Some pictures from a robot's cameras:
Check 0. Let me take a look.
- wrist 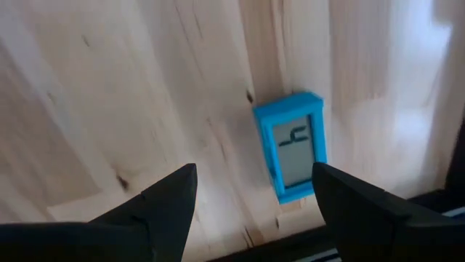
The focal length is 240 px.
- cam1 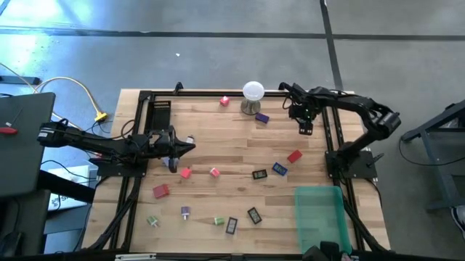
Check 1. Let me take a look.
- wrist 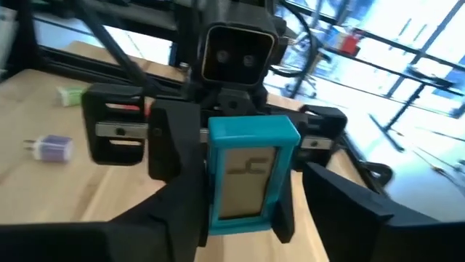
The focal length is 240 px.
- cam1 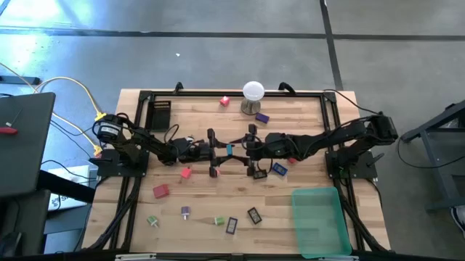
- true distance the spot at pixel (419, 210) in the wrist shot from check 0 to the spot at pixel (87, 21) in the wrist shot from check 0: 14 cm
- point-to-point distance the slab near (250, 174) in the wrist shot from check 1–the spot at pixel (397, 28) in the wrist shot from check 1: 423 cm
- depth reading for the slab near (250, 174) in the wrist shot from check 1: 10 cm
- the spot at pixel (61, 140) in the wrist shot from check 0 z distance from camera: 12 cm
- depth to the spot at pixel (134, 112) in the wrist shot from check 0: 12 cm
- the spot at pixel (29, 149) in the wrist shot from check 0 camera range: 12 cm
